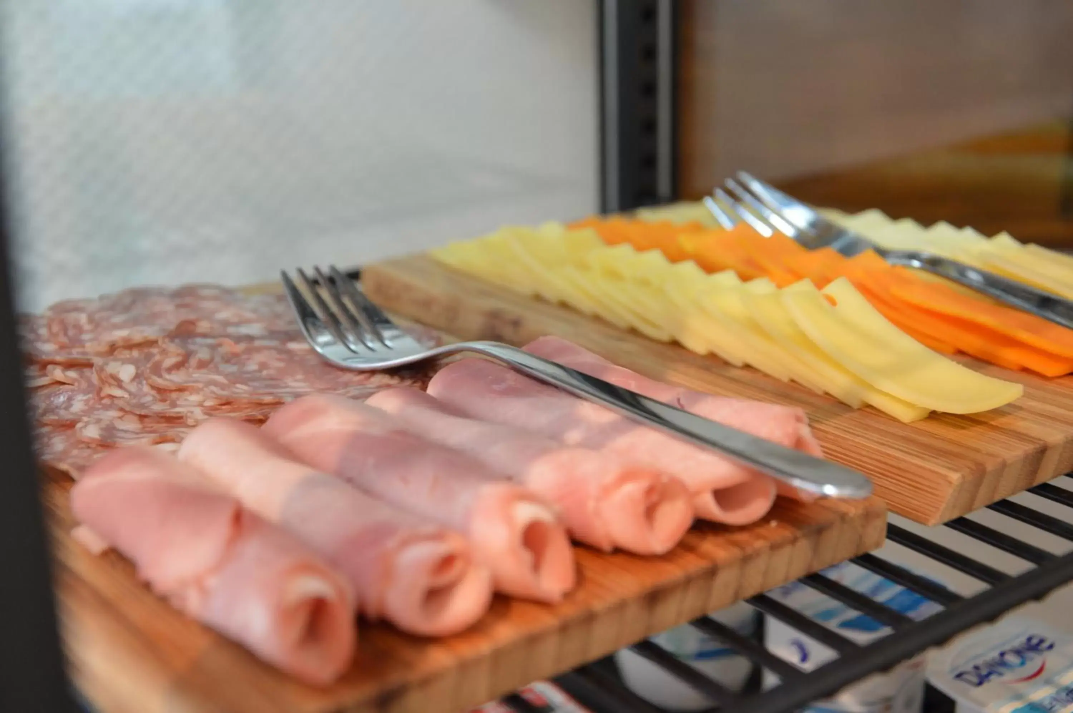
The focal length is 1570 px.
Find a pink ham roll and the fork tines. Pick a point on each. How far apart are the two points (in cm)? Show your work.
Pink ham roll: at (605, 435), depth ~ 40.5 cm
Fork tines: at (758, 207), depth ~ 64.9 cm
Difference across the image ~ 11.1 cm
Depth difference = 64.9 - 40.5 = 24.4 cm
Distance = sqrt(difference across the image**2 + depth difference**2) = sqrt(11.1**2 + 24.4**2) = 26.8 cm
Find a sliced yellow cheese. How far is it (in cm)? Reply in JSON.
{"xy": [891, 353], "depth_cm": 47.1}
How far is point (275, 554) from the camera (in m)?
0.341
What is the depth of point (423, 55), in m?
0.729
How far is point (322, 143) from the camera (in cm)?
71.2
